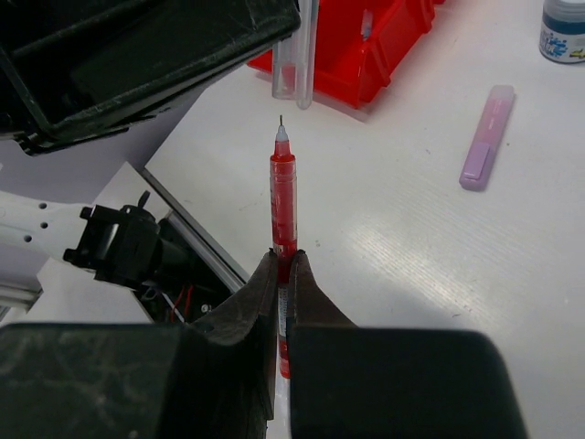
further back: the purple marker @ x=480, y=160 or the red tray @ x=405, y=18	the red tray
